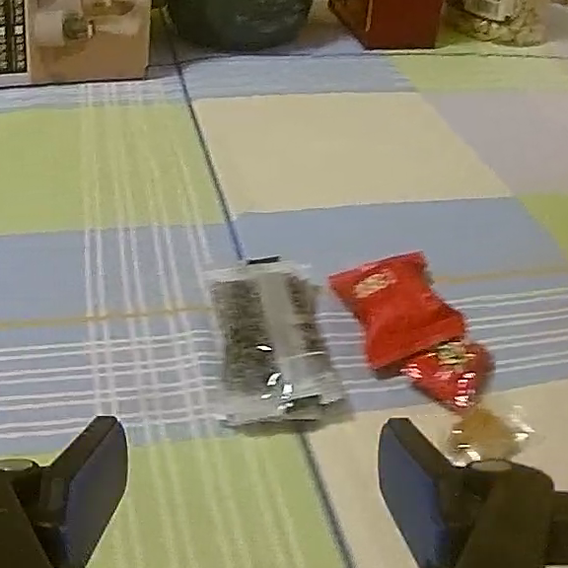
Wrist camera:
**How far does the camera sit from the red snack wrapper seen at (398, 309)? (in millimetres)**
roughly 312 mm

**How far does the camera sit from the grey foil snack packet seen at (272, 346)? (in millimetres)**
roughly 295 mm

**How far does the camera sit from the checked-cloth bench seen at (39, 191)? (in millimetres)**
roughly 411 mm

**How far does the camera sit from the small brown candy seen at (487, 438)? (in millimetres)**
roughly 268 mm

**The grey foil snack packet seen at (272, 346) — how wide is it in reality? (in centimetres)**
roughly 4.3 cm

